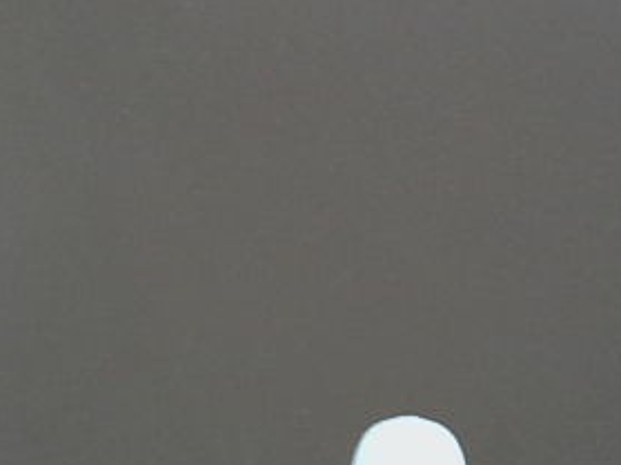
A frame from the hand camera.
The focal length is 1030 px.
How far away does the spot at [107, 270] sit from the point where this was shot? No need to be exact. Somewhere near 11 in.
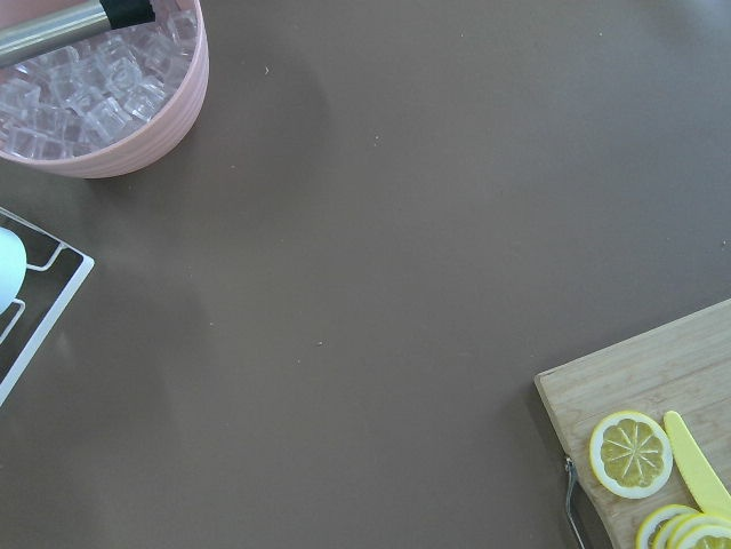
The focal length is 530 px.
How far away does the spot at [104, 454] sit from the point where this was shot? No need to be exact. Somewhere near 16 in.
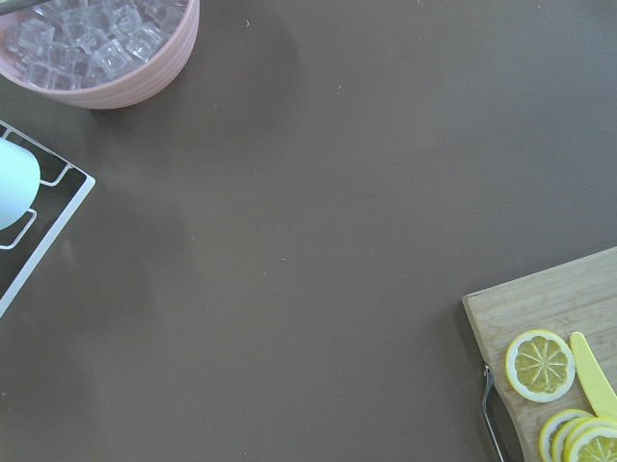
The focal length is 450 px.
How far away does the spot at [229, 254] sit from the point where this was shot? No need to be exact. Somewhere near 17 in.
